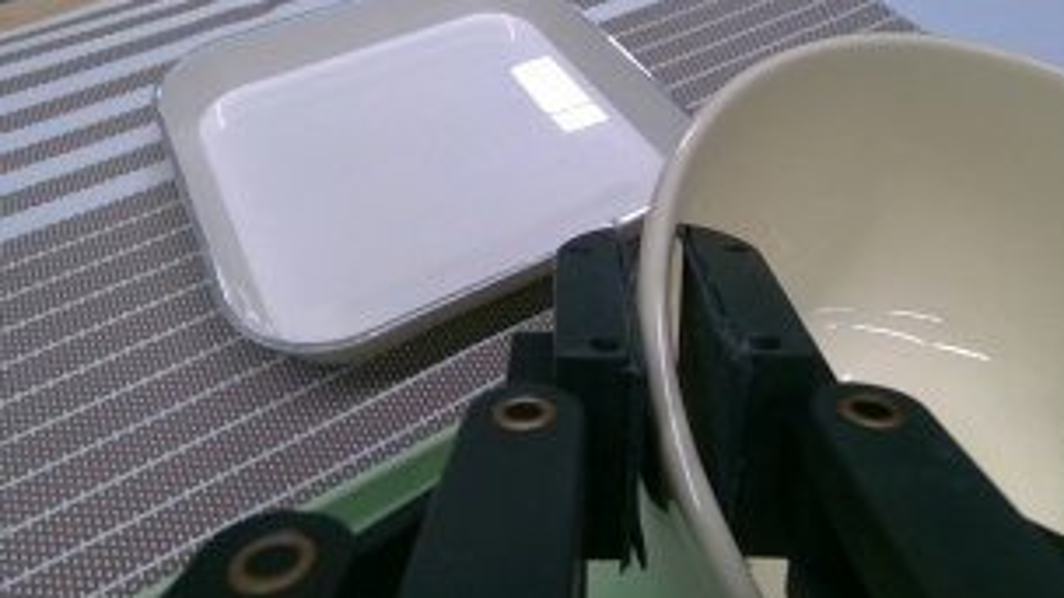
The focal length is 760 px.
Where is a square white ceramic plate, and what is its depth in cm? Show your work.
Position in the image: (425, 131)
Edge pixels: (200, 229), (648, 80)
Size in the image = sqrt((648 - 200)^2 + (229 - 80)^2) = 472 px
Real size ≈ 15.3 cm
Distance = focal length * real size / size in the image = 760 * 15.3 / 472 = 24.6 cm
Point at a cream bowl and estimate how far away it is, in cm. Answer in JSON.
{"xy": [1041, 260], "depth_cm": 12.8}
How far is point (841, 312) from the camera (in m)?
0.149
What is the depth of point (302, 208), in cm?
24.3
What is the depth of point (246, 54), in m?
0.278
